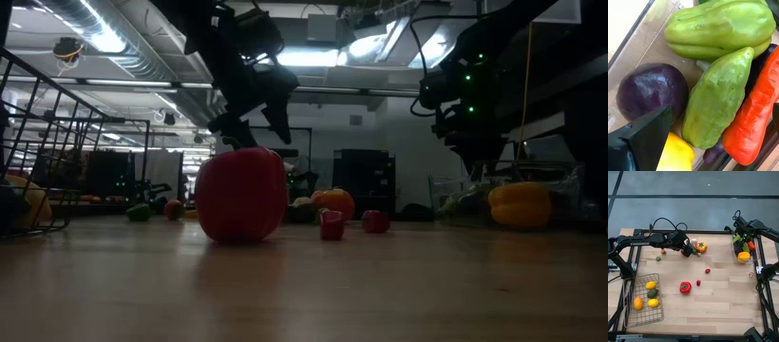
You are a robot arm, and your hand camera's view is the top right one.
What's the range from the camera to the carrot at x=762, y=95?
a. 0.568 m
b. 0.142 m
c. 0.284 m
b.

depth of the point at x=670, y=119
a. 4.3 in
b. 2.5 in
a.

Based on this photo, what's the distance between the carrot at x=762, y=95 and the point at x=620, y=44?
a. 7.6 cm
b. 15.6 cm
b.

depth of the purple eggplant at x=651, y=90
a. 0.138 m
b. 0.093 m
a.

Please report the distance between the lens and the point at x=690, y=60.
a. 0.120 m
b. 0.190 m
b.

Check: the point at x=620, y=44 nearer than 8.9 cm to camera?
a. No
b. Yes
a.

